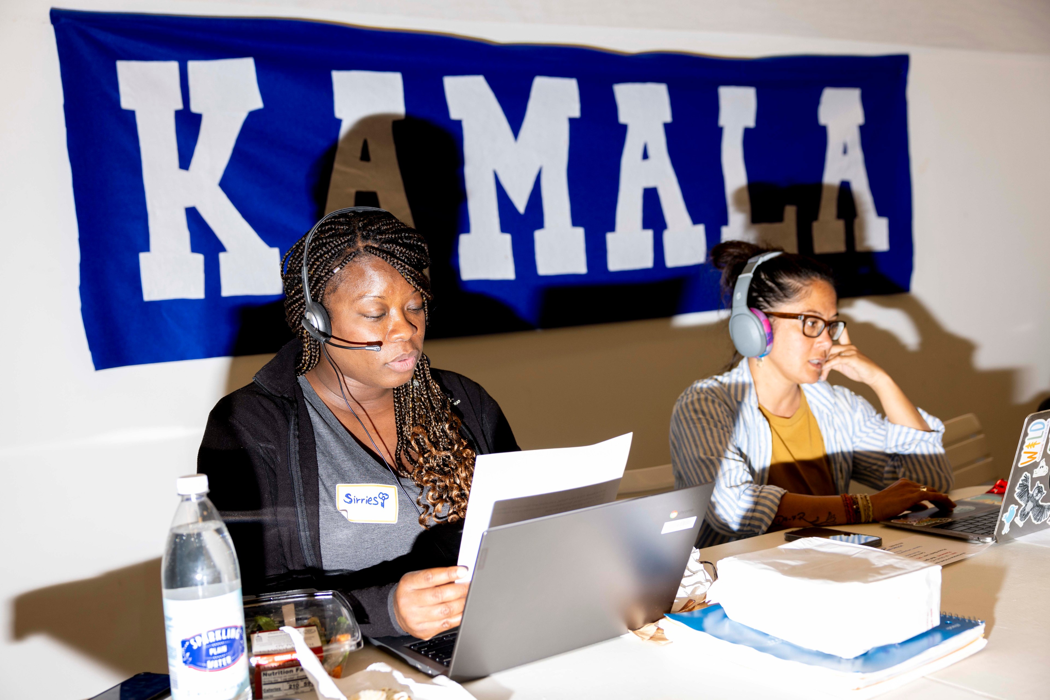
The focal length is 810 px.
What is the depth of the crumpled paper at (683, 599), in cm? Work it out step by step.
Opposite edges: (698, 549), (636, 635)
Actual size across the line of sight ~ 16.8 cm
Size in pixels = sqrt((698 - 636)**2 + (635 - 549)**2) = 106 px
Distance = focal length * actual size / size in pixels = 810 * 16.8 / 106 = 128.4 cm
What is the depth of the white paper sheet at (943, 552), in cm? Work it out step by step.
Opposite edges: (883, 548), (990, 544)
Actual size across the line of sight ~ 19.6 cm
Size in pixels = sqrt((990 - 883)**2 + (548 - 544)**2) = 107 px
Distance = focal length * actual size / size in pixels = 810 * 19.6 / 107 = 148.4 cm
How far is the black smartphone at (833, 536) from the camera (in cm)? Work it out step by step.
Opposite edges: (784, 534), (882, 540)
Actual size across the line of sight ~ 19.4 cm
Size in pixels = sqrt((882 - 784)**2 + (540 - 534)**2) = 98 px
Distance = focal length * actual size / size in pixels = 810 * 19.4 / 98 = 160.3 cm
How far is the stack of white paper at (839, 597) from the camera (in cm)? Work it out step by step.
Opposite edges: (717, 566), (940, 622)
Actual size across the line of sight ~ 28.8 cm
Size in pixels = sqrt((940 - 717)**2 + (622 - 566)**2) = 230 px
Distance = focal length * actual size / size in pixels = 810 * 28.8 / 230 = 101.4 cm
